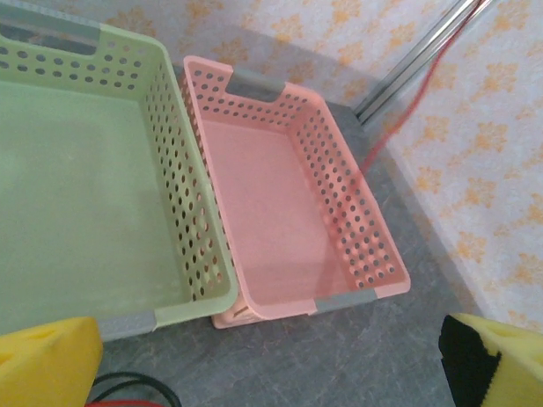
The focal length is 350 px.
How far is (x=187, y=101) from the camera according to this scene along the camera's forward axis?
1.203ft

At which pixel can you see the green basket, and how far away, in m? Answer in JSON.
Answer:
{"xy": [75, 213], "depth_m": 0.302}

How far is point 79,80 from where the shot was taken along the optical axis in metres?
0.350

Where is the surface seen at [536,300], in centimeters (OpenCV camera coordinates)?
(40.1, 14.6, 52.7)

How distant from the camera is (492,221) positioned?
1.882 ft

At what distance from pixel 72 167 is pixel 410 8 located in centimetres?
55.7

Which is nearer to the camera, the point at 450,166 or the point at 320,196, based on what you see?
the point at 320,196

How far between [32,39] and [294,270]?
0.348 m

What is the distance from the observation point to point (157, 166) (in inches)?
14.59

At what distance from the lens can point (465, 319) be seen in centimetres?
8.5

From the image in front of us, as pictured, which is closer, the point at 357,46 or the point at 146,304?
the point at 146,304

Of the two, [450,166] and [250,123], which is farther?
[450,166]

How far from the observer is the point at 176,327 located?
0.985ft

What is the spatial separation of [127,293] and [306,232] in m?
0.232

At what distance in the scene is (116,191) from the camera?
1.098 feet

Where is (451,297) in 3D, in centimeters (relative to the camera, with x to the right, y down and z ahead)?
(28.5, 14.9, 54.9)

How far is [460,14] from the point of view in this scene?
58.3 cm

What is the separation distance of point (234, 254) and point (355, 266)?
0.681 ft
